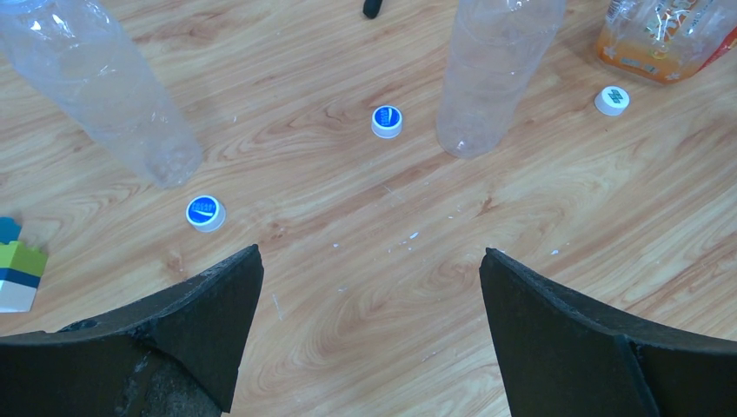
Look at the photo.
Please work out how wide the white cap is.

approx. 34 mm

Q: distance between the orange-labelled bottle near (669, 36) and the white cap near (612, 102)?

approx. 76 mm

